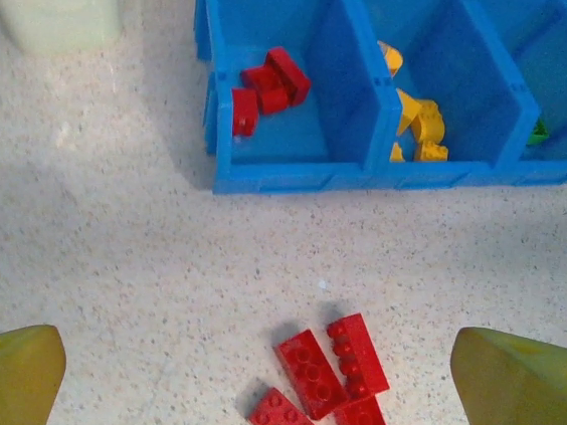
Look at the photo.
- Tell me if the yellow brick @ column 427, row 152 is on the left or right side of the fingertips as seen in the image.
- Right.
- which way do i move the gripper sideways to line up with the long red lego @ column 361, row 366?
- Right.
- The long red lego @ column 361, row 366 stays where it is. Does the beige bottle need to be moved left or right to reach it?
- Right.
